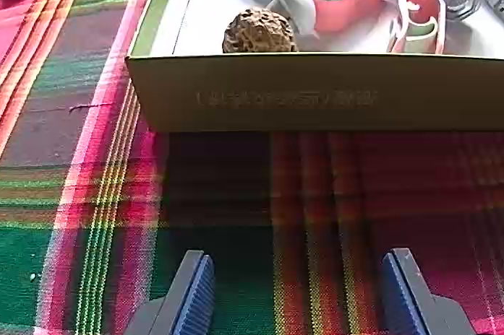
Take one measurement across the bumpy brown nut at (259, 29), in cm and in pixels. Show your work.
Real size: about 2.5 cm
Endpoints: (224, 31), (292, 29)
Apparent size = sqrt((292 - 224)^2 + (31 - 29)^2) = 68 px
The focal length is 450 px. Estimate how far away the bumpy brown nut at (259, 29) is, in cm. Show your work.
Distance = focal length * real size / apparent size = 450 * 2.5 / 68 = 16.5 cm
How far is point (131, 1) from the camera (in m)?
0.219
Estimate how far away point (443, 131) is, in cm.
15.8
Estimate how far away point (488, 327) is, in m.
0.113
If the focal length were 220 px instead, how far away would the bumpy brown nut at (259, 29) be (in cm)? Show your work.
Distance = focal length * real size / apparent size = 220 * 2.5 / 68 = 8.1 cm
